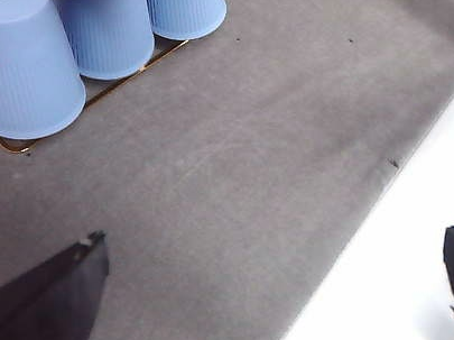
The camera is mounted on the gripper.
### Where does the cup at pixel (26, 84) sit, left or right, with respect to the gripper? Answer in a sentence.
I'm going with left.

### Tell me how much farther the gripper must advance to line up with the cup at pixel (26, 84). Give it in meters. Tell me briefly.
Around 0.236 m forward.

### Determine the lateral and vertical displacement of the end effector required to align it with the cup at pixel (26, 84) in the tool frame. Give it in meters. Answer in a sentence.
The gripper should go 0.175 m left and 0.029 m down.

